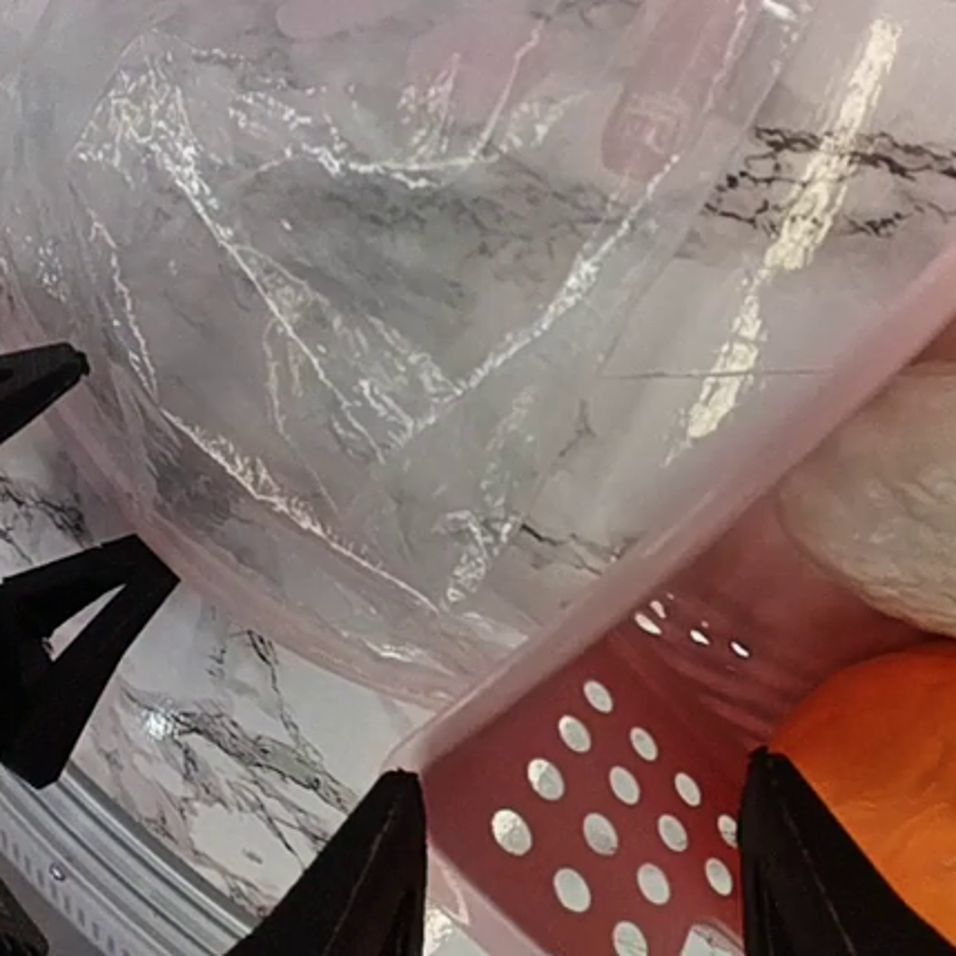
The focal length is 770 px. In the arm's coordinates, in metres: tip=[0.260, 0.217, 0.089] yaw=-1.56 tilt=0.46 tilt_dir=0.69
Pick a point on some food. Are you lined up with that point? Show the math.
Food: pixel (954, 823)
Spot straight below the gripper: (673, 609)
Offset right in the picture ≈ 0.056 m
Offset up in the picture ≈ -0.014 m
Picture right, in the arm's axes = (cos(yaw), sin(yaw)) = (cos(-1.56), sin(-1.56)) = (0.011, -1.000)
Picture up, in the arm's axes = (-sin(yaw), cos(yaw)) = (1.000, 0.011)
Move = offset right · picture right + offset up · picture up = 0.056 · (0.011, -1.000) + (-0.014) · (1.000, 0.011) = (-0.013, -0.056) m
New position = tip + move = (0.260, 0.217) + (-0.013, -0.056) = (0.247, 0.161) m
Length of the move = √((-0.013)² + (-0.056)²) = 0.057 m
Lined up (within 0.02 m)? 0.057 ≥ 0.02, so no
